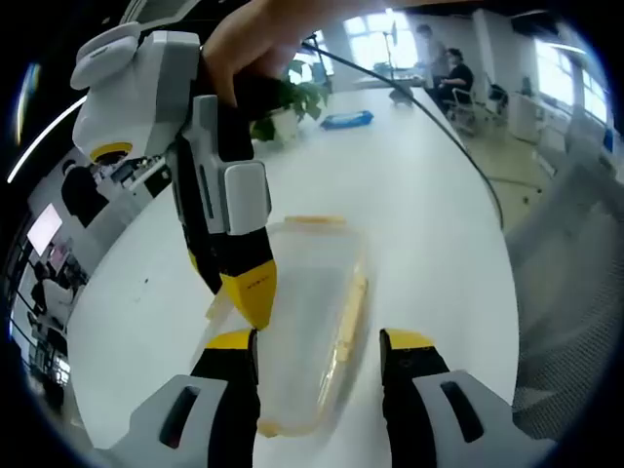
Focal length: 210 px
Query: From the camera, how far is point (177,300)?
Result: 25.8 cm
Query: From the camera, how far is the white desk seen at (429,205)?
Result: 26.7 cm
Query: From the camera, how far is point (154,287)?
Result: 29.6 cm
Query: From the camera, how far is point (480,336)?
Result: 13.0 cm
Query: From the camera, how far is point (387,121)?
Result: 58.9 cm
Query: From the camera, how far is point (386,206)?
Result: 28.9 cm
